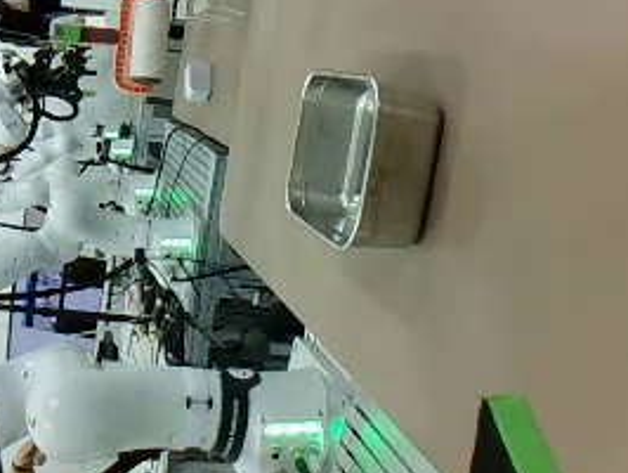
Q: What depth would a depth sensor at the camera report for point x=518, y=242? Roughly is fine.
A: 20 inches
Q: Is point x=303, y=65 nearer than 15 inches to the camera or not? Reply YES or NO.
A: NO
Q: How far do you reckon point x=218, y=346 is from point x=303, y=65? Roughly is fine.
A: 58 inches
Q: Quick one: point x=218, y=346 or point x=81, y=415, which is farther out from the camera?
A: Point x=218, y=346
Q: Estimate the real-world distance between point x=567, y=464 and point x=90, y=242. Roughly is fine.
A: 74 inches
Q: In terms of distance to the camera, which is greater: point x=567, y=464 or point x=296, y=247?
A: Point x=296, y=247
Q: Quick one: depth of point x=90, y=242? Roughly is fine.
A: 85 inches
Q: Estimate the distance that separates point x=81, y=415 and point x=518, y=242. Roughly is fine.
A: 27 inches
